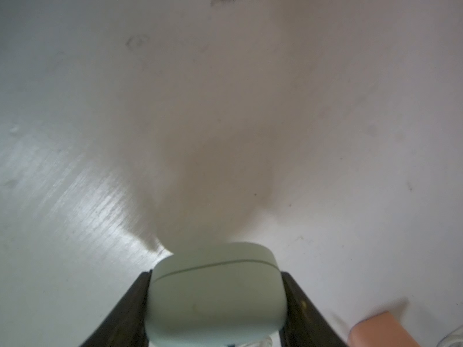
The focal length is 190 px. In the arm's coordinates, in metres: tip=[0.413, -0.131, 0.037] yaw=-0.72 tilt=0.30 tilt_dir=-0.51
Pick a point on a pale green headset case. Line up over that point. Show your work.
Pale green headset case: at (215, 300)
Where the gripper would land: (215, 282)
Error right in the image ~ -0.005 m
Error up in the image ~ 0.014 m, after correcting for the viewing angle (in raw pixels, the point is below the landing spot)
Image right, in the arm's axes = (cos(yaw), sin(yaw)) = (cos(-0.72), sin(-0.72)) = (0.752, -0.659)
Image up, in the arm's axes = (-sin(yaw), cos(yaw)) = (0.659, 0.752)
Move = error right * image right + error up * image up = -0.005 * (0.752, -0.659) + 0.014 * (0.659, 0.752) = (0.005, 0.014) m
Goal = tip + move = (0.413, -0.131) + (0.005, 0.014) = (0.418, -0.117) m
Distance to move = sqrt(0.005**2 + 0.014**2) = 0.015 m
Lined up already (within 0.02 m)? 0.015 < 0.02, so yes
